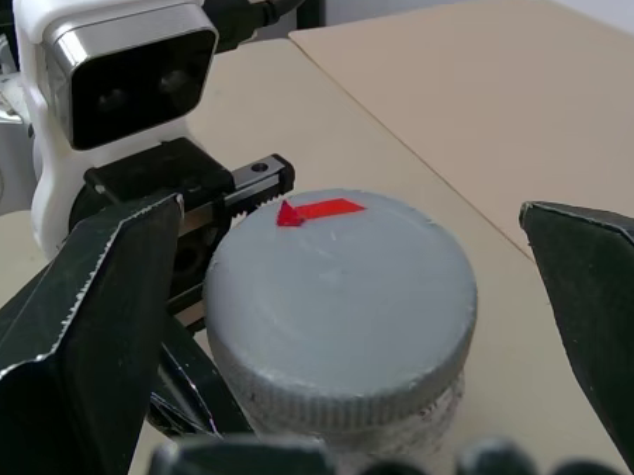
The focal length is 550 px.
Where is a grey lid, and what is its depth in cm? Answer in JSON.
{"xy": [342, 315], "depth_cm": 8.8}
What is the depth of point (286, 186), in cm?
19.3
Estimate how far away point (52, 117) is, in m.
0.147
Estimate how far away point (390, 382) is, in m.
0.081
